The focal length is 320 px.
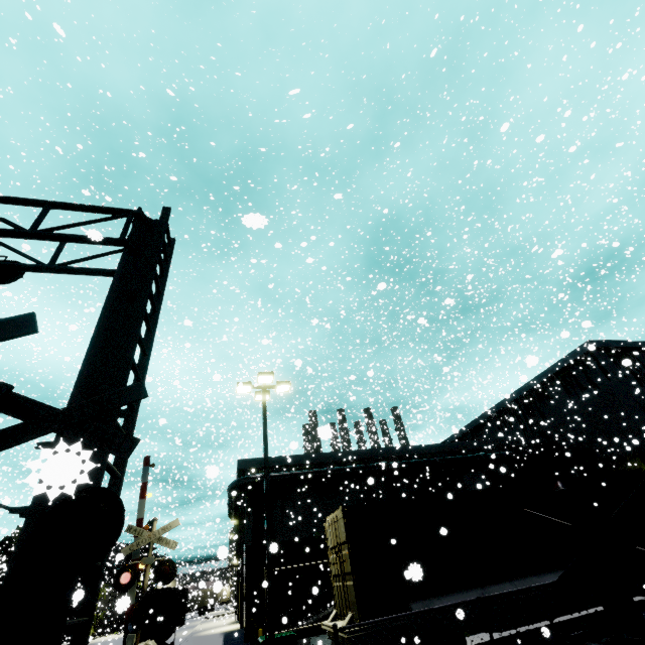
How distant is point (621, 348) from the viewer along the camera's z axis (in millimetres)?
29453

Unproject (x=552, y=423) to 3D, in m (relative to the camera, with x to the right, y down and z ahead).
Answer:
(23.56, 10.36, 33.00)

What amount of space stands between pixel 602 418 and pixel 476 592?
28472mm

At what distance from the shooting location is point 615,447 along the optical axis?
2755 cm

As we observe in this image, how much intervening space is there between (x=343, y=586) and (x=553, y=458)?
31.9 metres

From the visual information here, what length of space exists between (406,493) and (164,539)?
835 inches

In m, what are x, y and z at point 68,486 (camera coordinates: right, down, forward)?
(-0.78, 0.51, 0.99)

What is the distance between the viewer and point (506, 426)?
126ft

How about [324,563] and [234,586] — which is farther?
[234,586]

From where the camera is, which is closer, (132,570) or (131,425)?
(131,425)

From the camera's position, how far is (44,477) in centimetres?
98

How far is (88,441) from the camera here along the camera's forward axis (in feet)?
11.8

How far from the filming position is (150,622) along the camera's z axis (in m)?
19.3

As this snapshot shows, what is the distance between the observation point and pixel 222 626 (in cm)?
3167

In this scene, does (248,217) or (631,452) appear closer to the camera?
(248,217)

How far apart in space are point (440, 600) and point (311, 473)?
17.9 meters

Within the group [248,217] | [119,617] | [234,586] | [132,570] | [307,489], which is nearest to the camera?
[248,217]

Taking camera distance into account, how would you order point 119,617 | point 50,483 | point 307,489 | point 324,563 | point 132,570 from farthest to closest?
point 119,617 → point 307,489 → point 324,563 → point 132,570 → point 50,483

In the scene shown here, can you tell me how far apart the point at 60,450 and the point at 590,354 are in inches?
1486

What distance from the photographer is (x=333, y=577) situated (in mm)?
10391

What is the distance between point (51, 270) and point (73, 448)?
21.9 ft

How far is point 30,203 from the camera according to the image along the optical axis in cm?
591

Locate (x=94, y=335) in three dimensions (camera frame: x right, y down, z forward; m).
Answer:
(-3.43, 0.19, 4.84)
